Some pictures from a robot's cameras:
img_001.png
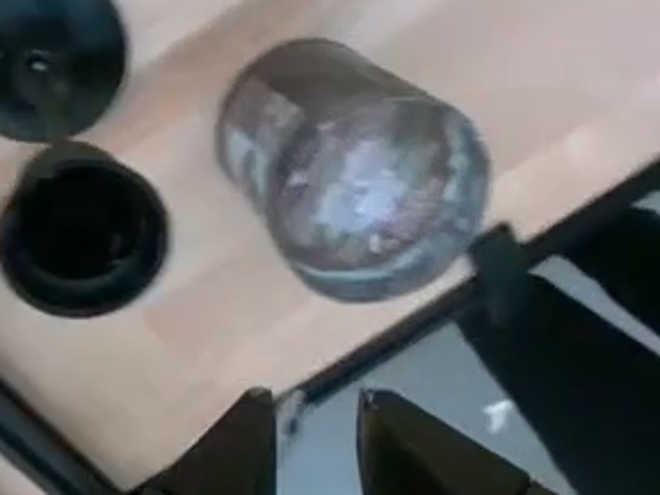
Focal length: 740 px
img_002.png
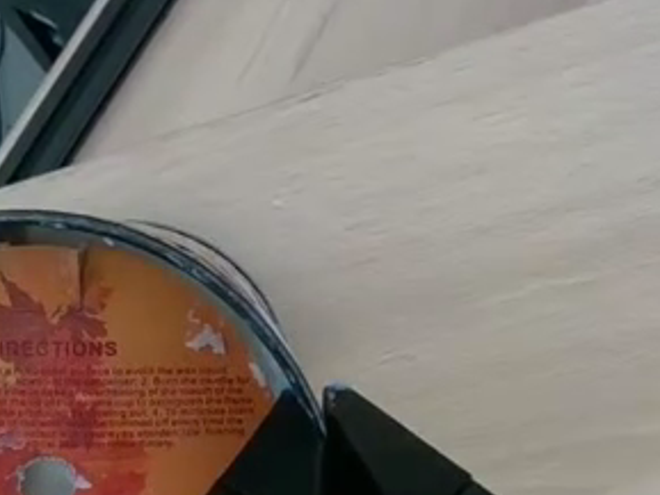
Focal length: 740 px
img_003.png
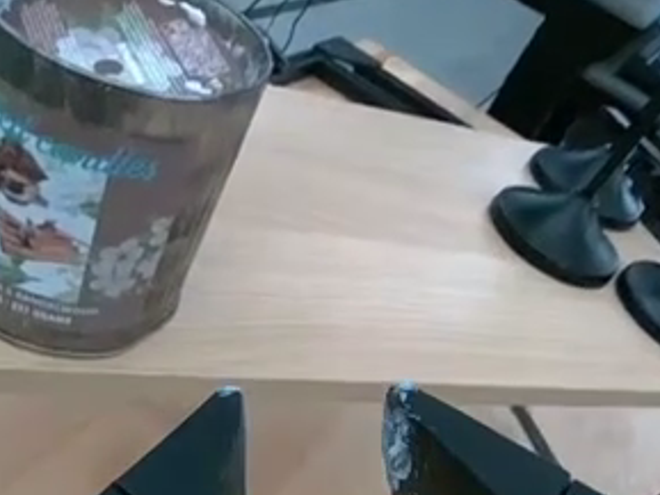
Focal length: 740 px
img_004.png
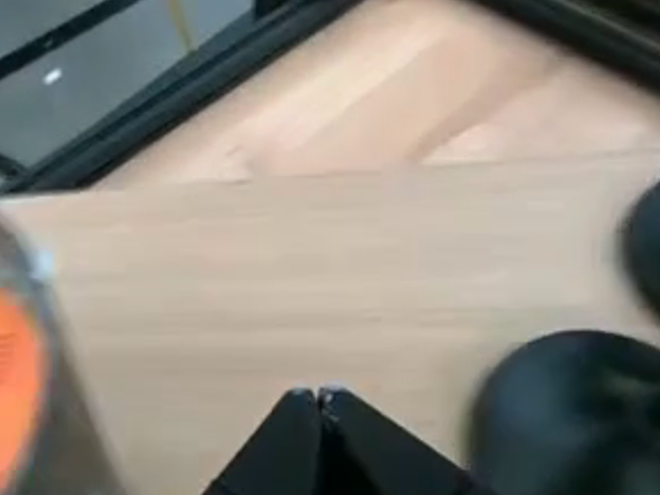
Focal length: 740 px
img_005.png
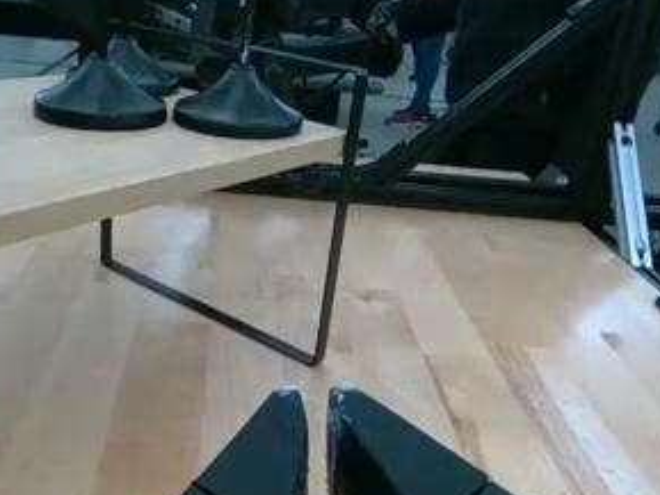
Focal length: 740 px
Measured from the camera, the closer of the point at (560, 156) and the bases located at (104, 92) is the bases located at (104, 92).
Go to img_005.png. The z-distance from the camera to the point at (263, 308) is 52.0 cm.
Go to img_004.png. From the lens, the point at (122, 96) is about 170.8 cm away.
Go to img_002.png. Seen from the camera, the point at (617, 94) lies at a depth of 19.9 cm.
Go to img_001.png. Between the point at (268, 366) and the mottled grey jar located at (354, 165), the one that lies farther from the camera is the point at (268, 366).
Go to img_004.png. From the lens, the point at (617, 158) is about 24.8 cm away.
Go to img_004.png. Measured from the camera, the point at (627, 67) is 49.8 cm away.
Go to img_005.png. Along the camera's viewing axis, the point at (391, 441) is 8.6 cm out.
